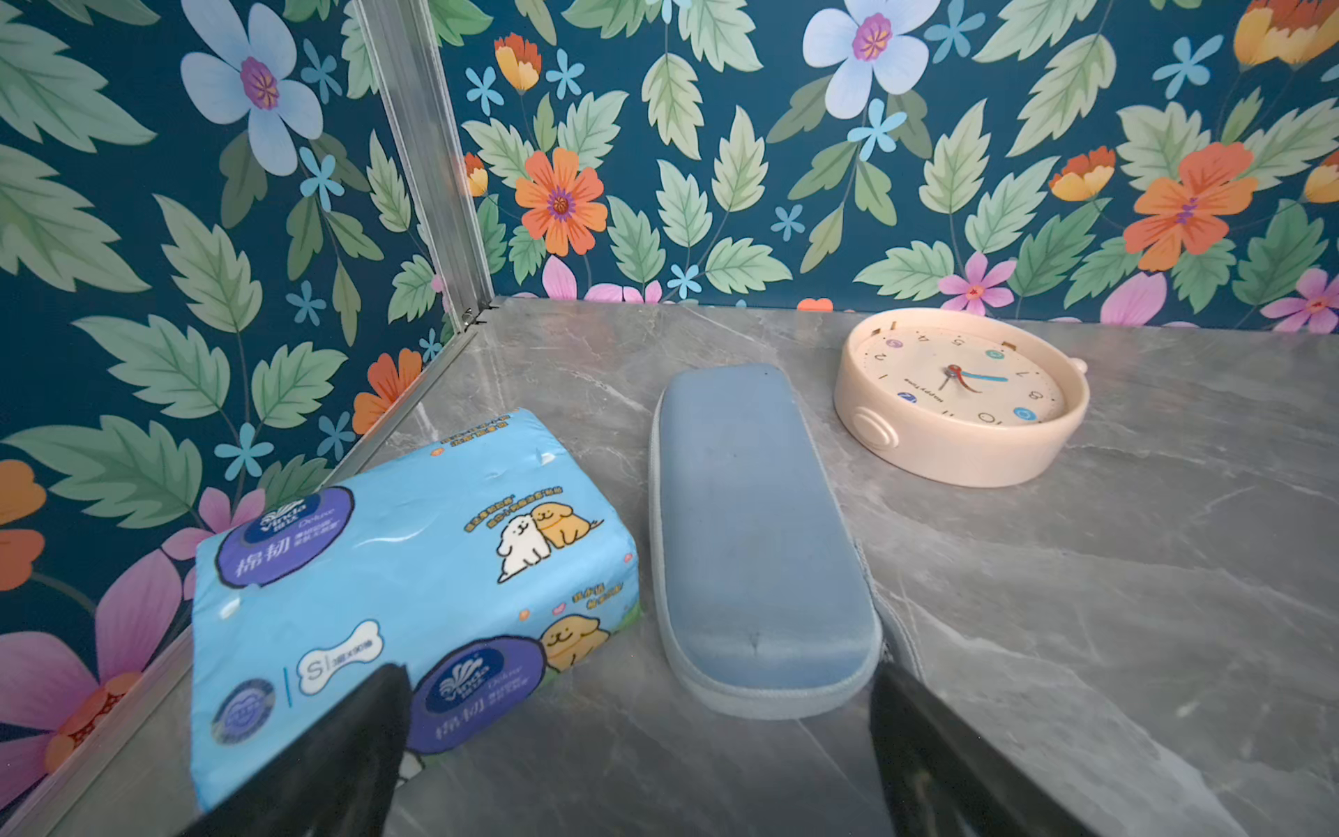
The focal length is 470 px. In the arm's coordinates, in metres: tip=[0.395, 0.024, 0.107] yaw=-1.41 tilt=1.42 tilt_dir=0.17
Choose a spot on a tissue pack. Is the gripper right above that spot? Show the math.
Tissue pack: at (457, 565)
Where the gripper would land: below the image
Offset right in the image ≈ -0.067 m
Offset up in the image ≈ 0.062 m
Image right, in the arm's axes = (cos(yaw), sin(yaw)) = (cos(-1.41), sin(-1.41)) = (0.160, -0.987)
Image up, in the arm's axes = (-sin(yaw), cos(yaw)) = (0.987, 0.160)
Move = offset right · image right + offset up · image up = -0.067 · (0.160, -0.987) + 0.062 · (0.987, 0.160) = (0.050, 0.076) m
New position = tip + move = (0.395, 0.024) + (0.050, 0.076) = (0.445, 0.100) m
Distance to move = √(0.050² + 0.076²) = 0.091 m
Lined up (within 0.02 m)? 0.091 ≥ 0.02, so no
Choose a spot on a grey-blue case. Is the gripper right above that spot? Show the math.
Grey-blue case: at (764, 608)
Where the gripper would land: below the image
Offset right in the image ≈ 0.042 m
Offset up in the image ≈ 0.052 m
Image right, in the arm's axes = (cos(yaw), sin(yaw)) = (cos(-1.41), sin(-1.41)) = (0.160, -0.987)
Image up, in the arm's axes = (-sin(yaw), cos(yaw)) = (0.987, 0.160)
Move = offset right · image right + offset up · image up = 0.042 · (0.160, -0.987) + 0.052 · (0.987, 0.160) = (0.058, -0.033) m
New position = tip + move = (0.395, 0.024) + (0.058, -0.033) = (0.453, -0.009) m
Distance to move = √(0.058² + (-0.033)²) = 0.067 m
Lined up (within 0.02 m)? 0.067 ≥ 0.02, so no
